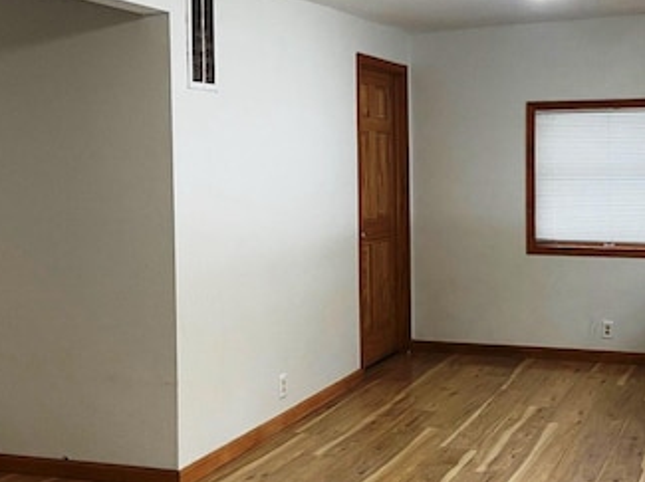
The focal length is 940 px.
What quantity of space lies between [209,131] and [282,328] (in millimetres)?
1267

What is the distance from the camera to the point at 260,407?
501 cm

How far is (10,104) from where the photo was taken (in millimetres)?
4594

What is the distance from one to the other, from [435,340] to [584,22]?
2533 millimetres

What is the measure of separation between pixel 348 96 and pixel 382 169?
76cm

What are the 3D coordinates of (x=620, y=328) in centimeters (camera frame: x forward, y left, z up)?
(633, -205, -60)

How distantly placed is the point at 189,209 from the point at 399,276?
2.79m

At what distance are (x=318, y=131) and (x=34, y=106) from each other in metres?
1.70

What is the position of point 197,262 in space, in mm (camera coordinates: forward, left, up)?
(4444, 574, -98)

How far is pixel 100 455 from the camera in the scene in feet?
14.8

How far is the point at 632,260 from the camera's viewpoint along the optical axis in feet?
20.5

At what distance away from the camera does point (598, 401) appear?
547cm

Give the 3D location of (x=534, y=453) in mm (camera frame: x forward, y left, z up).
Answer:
(4617, -1052, -1050)

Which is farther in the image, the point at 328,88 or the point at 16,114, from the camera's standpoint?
the point at 328,88

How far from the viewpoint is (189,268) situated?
439 centimetres

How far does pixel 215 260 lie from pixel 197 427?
0.78 m

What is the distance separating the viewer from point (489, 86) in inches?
260

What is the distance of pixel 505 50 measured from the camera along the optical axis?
652 cm

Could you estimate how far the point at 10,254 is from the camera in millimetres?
4666

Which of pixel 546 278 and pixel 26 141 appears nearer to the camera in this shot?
pixel 26 141

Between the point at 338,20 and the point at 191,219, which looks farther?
the point at 338,20
